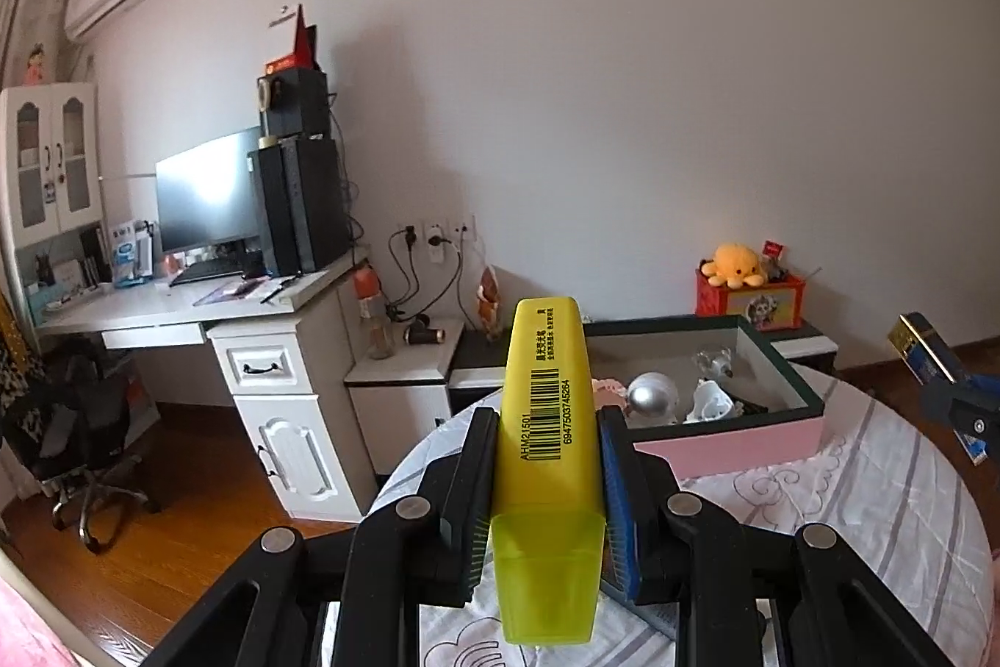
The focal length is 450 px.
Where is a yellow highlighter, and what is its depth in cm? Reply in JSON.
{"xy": [550, 409], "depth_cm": 11.0}
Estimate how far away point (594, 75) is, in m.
1.275
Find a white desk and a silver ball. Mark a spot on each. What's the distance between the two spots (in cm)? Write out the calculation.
White desk: pixel (260, 350), depth ≈ 95.4 cm
Silver ball: pixel (651, 392), depth ≈ 39.7 cm
Gap across the image ≈ 78.9 cm
Depth gap = 95.4 - 39.7 = 55.7 cm
Distance = sqrt(gap across the image^2 + depth gap^2) = sqrt(78.9^2 + 55.7^2) = 96.6 cm
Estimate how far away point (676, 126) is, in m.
1.328
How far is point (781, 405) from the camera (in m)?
0.430
